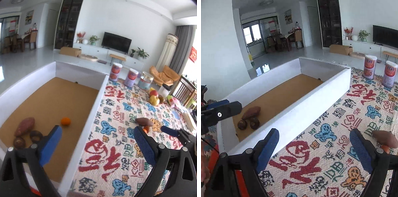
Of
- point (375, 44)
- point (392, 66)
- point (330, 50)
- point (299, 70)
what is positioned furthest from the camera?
point (330, 50)

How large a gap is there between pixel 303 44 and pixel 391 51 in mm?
3449

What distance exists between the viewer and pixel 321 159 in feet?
0.677

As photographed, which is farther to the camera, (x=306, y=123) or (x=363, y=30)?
(x=363, y=30)

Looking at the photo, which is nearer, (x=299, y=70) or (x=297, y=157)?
(x=297, y=157)

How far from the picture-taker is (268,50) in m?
4.754

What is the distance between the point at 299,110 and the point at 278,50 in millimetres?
4906

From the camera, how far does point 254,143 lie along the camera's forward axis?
18.1 cm

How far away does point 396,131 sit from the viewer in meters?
0.187

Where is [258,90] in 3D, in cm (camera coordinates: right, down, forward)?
(-19.4, -4.0, 45.7)

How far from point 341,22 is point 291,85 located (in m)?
3.014

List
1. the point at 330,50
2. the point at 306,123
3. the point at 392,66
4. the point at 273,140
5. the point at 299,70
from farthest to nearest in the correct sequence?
1. the point at 330,50
2. the point at 299,70
3. the point at 392,66
4. the point at 306,123
5. the point at 273,140

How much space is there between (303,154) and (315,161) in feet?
0.111

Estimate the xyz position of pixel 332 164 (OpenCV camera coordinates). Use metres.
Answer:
(0.069, 0.151, 0.189)

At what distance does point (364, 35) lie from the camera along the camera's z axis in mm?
1997

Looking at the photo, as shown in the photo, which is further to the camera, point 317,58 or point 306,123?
point 317,58

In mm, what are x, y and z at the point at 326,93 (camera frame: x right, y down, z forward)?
(77, -14, 285)

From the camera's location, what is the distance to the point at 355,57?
2.210m

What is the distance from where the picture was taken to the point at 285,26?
4365 millimetres

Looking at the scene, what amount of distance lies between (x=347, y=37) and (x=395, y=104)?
120.35 inches

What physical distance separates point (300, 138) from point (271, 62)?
10.285 feet

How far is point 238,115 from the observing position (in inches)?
15.42

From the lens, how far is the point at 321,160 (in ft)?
0.673
